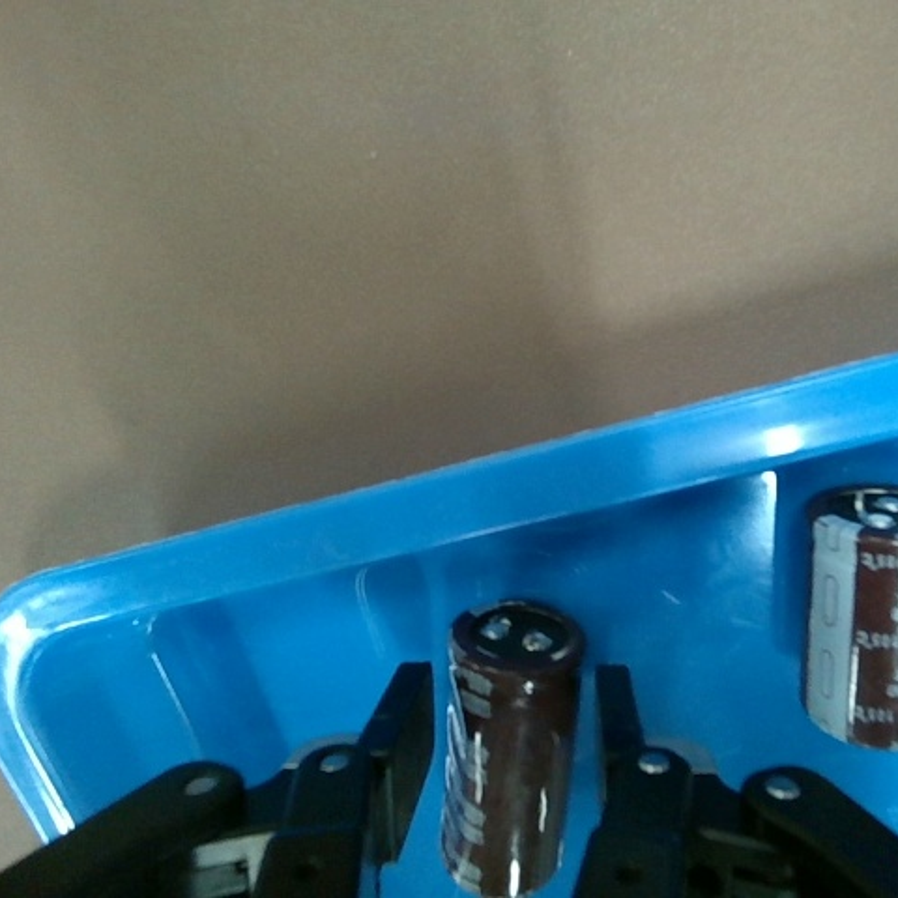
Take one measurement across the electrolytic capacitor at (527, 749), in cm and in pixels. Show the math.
Real size ≈ 2.5 cm
Opposite edges: (447, 746), (572, 752)
Size in the image = √((572 − 447)² + (752 − 746)²) = 125 px
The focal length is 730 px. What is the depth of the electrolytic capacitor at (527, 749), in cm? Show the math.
Distance = focal length × real size ÷ size in the image = 730 × 2.5 ÷ 125 = 14.6 cm
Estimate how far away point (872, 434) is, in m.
0.119
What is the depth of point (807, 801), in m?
0.106
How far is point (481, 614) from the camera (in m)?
0.155
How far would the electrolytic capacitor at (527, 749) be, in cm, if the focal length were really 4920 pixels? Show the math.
Distance = focal length × real size ÷ size in the image = 4920 × 2.5 ÷ 125 = 98.4 cm
